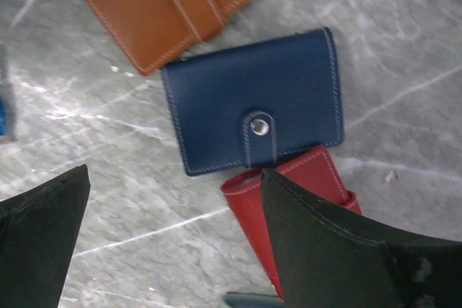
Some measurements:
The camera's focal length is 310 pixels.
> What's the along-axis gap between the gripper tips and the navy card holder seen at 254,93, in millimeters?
60 mm.
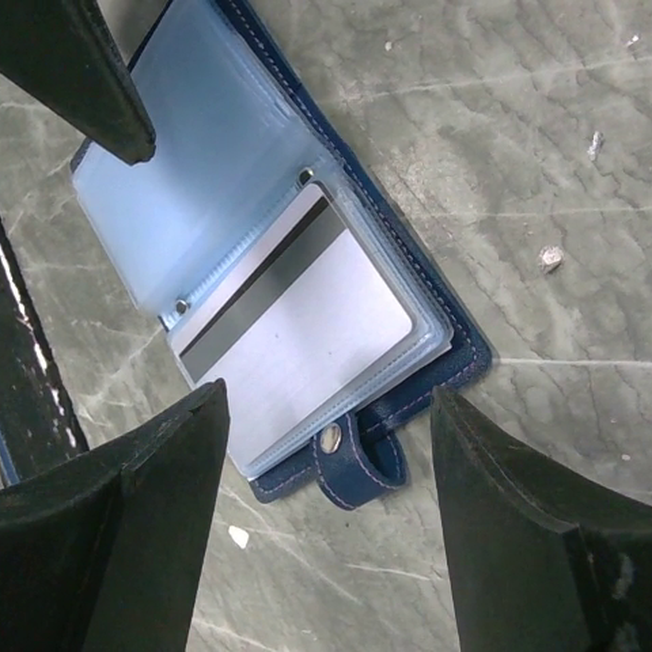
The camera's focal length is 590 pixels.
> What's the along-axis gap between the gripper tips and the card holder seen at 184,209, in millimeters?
76 mm.
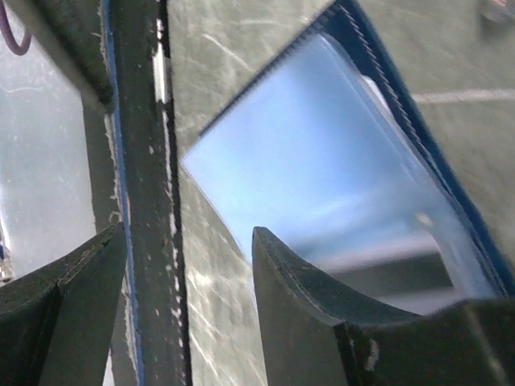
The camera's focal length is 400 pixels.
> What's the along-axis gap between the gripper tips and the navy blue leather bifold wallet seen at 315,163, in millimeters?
18 mm.
